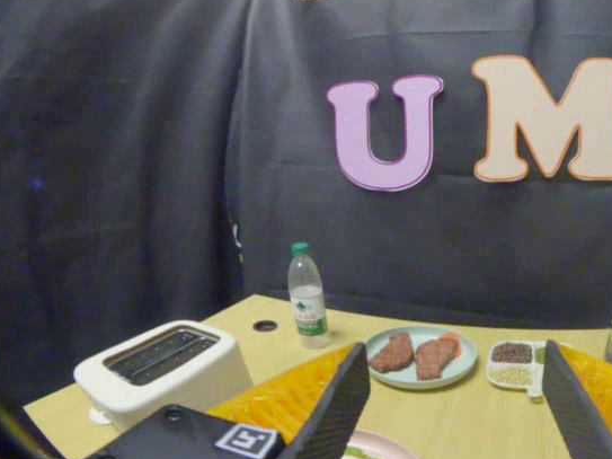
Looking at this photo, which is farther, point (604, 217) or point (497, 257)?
point (497, 257)

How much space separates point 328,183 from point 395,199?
0.193 metres

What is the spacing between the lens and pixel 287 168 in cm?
104.5

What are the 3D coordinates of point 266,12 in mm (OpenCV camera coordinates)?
(-214, -771, 1026)

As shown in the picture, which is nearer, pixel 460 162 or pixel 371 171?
pixel 460 162

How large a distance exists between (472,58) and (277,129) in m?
0.578

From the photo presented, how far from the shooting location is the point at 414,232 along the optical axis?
2.881ft

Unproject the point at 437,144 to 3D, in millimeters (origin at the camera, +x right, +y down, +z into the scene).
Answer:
(303, -231, 813)

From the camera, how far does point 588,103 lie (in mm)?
599

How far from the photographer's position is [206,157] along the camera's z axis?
104.9cm

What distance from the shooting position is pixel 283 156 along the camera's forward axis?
104.7 centimetres

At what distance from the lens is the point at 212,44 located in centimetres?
101.3

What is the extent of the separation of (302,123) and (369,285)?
535 millimetres

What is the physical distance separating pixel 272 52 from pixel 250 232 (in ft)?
1.998

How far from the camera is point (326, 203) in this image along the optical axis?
99.6cm

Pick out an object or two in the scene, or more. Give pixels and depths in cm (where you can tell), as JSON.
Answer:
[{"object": "green plate", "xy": [419, 356], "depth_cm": 59.4}, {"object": "tabletop", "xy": [461, 435], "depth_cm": 39.4}, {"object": "white toaster", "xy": [162, 368]}]

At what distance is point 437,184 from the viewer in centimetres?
82.7

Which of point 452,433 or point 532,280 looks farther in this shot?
point 532,280
